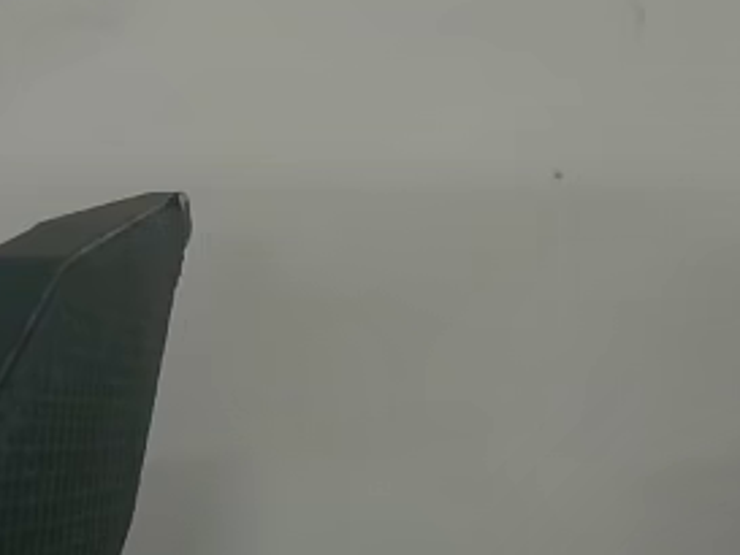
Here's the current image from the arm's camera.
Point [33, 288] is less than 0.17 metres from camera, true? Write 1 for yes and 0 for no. 1
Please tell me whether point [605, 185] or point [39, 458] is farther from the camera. point [605, 185]
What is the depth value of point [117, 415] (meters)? 0.084 metres
